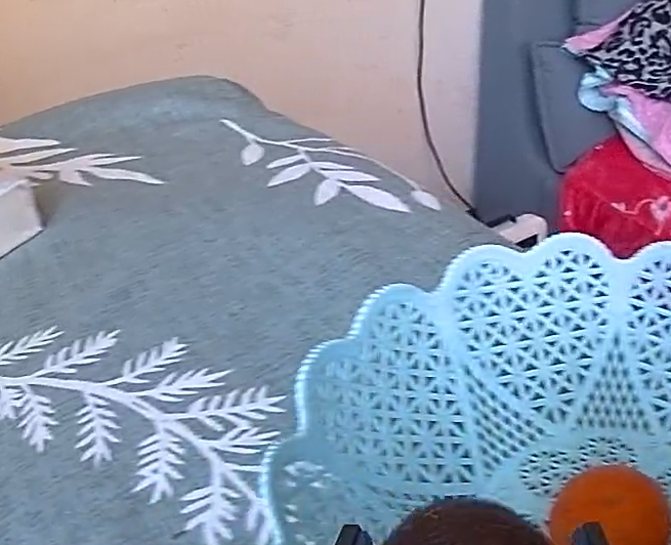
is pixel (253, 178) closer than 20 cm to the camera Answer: No.
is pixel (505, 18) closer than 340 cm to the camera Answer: Yes.
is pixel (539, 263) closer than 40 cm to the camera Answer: Yes.
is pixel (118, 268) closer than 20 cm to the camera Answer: No.
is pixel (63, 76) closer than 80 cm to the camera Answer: No.
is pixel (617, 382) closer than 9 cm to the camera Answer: No.
